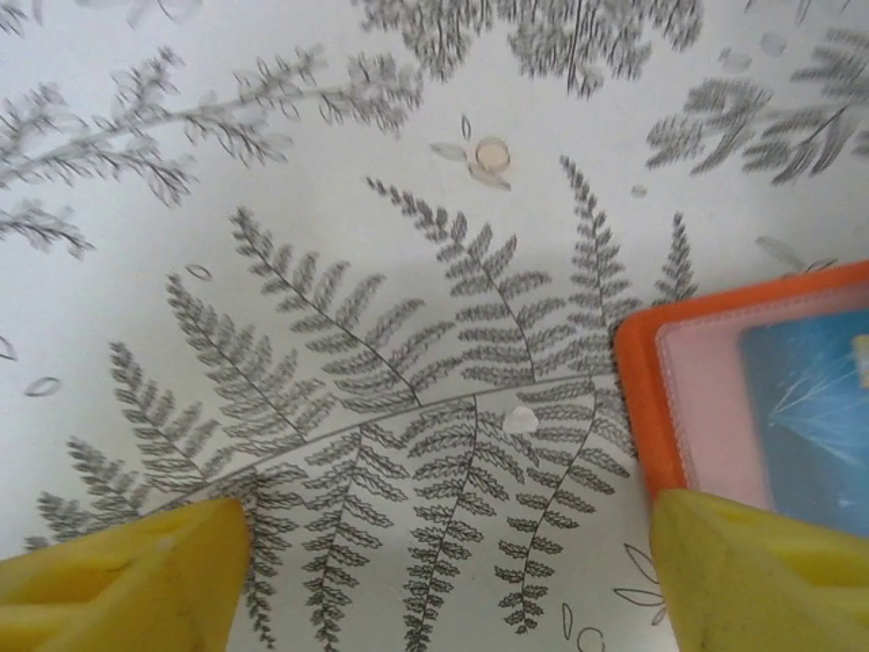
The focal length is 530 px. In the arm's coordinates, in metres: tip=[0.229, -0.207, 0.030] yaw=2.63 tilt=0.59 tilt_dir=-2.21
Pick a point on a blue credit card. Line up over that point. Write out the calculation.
Blue credit card: at (804, 366)
Going straight down, the gripper lands at: (442, 503)
Offset right in the picture ≈ 0.074 m
Offset up in the picture ≈ 0.027 m
Picture right, in the arm's axes = (cos(yaw), sin(yaw)) = (cos(2.63), sin(2.63)) = (-0.872, 0.490)
Picture up, in the arm's axes = (-sin(yaw), cos(yaw)) = (-0.490, -0.872)
Move = offset right × picture right + offset up × picture up = 0.074 × (-0.872, 0.490) + 0.027 × (-0.490, -0.872) = (-0.078, 0.013) m
New position = tip + move = (0.229, -0.207) + (-0.078, 0.013) = (0.151, -0.194) m
Distance to move = √((-0.078)² + 0.013²) = 0.079 m
Lined up before the move (within 0.02 m)? 0.079 ≥ 0.02, so no
